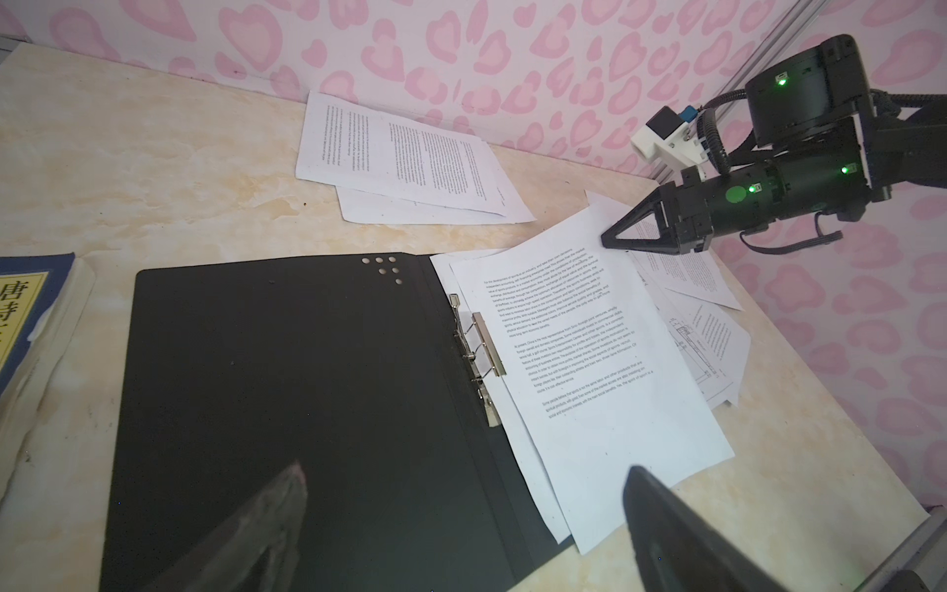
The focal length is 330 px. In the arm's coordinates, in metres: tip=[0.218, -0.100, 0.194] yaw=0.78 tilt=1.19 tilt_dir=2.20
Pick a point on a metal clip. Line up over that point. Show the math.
Metal clip: pixel (479, 353)
Where the gripper would land: (364, 548)
Offset right in the image ≈ 0.088 m
Offset up in the image ≈ 0.155 m
Image right, in the arm's axes = (cos(yaw), sin(yaw)) = (cos(0.78), sin(0.78)) = (0.711, 0.703)
Image up, in the arm's axes = (-sin(yaw), cos(yaw)) = (-0.703, 0.711)
Move = offset right * image right + offset up * image up = 0.088 * (0.711, 0.703) + 0.155 * (-0.703, 0.711) = (-0.046, 0.172) m
New position = tip + move = (0.218, -0.100) + (-0.046, 0.172) = (0.172, 0.072) m
Length of the move = sqrt((-0.046)^2 + 0.172^2) = 0.178 m
Lined up already (within 0.02 m)? 0.178 >= 0.02, so no
